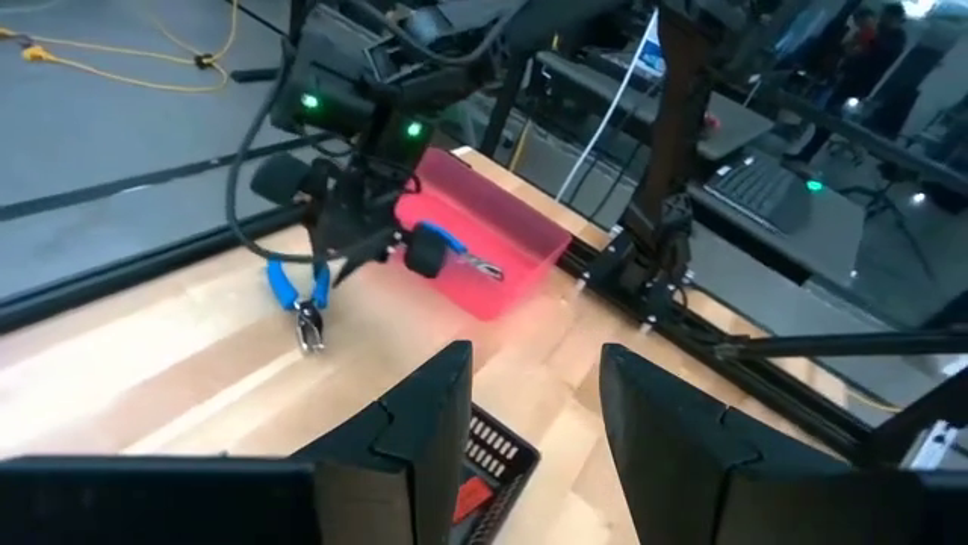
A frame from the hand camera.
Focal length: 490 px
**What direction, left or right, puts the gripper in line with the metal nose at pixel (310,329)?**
Left, that's it.

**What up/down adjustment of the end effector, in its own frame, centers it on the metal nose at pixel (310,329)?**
Shift 156 mm down.

